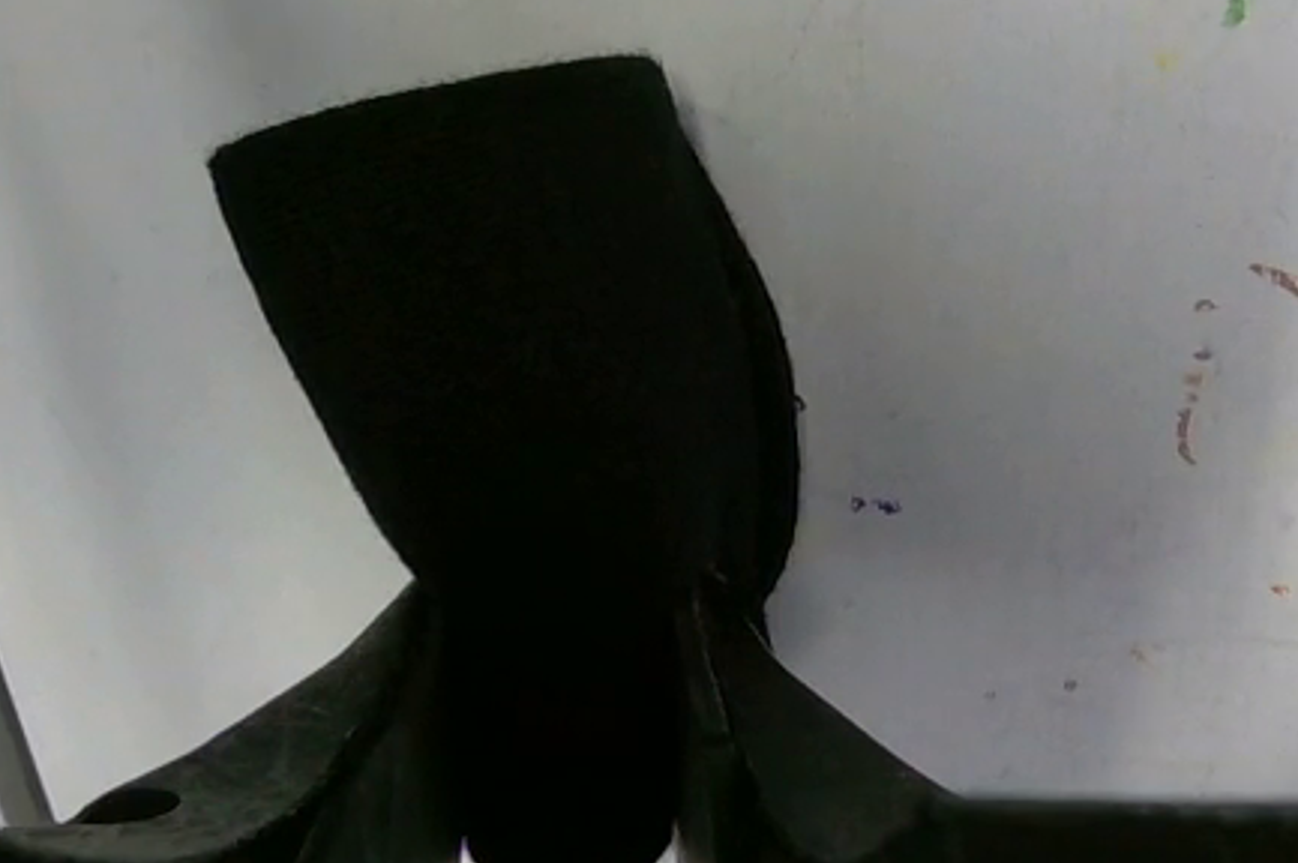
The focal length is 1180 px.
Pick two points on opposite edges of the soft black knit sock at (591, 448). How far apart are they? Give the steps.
Real span ~ 5.2 cm
Edge pixels: (385, 529), (790, 371)
Apparent span = sqrt((790 - 385)**2 + (529 - 371)**2) = 435 px
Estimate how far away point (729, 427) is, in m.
0.14
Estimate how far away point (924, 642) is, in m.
0.15
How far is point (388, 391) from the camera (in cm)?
12.5
